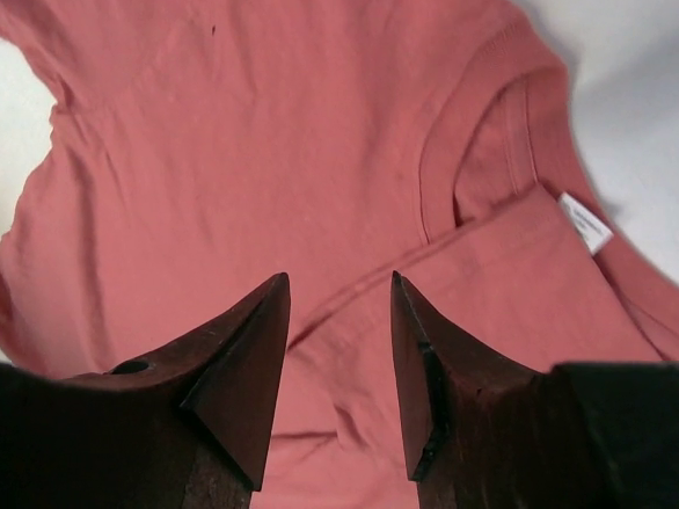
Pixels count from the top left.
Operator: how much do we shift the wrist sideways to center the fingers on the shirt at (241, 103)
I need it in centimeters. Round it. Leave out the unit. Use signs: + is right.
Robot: -6
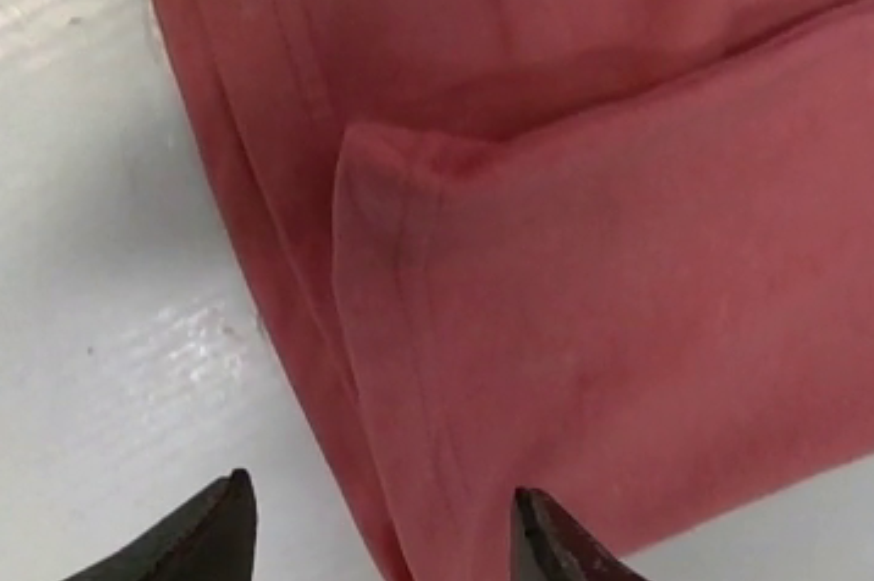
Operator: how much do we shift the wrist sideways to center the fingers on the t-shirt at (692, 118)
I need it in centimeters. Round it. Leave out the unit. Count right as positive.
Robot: +6
